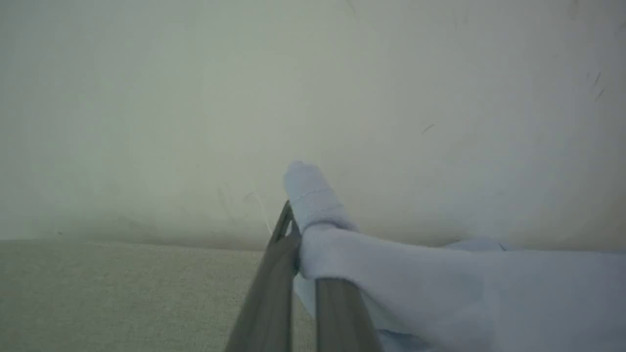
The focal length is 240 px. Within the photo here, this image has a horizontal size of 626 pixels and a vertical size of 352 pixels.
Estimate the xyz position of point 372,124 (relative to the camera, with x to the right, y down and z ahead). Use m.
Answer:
(0.069, -0.051, 0.269)

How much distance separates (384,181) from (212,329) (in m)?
0.246

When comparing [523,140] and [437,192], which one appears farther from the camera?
[437,192]

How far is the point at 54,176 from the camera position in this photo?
1.096 feet

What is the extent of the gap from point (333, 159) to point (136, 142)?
0.245 metres

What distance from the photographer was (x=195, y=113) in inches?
10.55

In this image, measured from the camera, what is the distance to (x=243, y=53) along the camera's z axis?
0.747ft

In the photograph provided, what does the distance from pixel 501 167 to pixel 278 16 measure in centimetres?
31.2

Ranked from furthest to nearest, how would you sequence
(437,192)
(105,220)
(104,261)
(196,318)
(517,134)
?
(105,220) > (437,192) > (517,134) > (104,261) > (196,318)

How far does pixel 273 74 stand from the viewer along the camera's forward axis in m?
0.239

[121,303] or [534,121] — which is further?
[534,121]

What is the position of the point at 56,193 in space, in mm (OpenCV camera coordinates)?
(-391, 34, 355)

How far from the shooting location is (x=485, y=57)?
22.0 centimetres

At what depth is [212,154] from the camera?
30.2 cm

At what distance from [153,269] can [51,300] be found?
0.257 ft

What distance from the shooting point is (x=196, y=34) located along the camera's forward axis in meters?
0.219

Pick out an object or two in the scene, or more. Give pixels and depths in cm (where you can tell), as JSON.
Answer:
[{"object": "garment", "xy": [464, 288]}, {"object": "pale wall", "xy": [313, 97], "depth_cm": 25.2}]

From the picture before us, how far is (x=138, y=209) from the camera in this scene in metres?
0.369
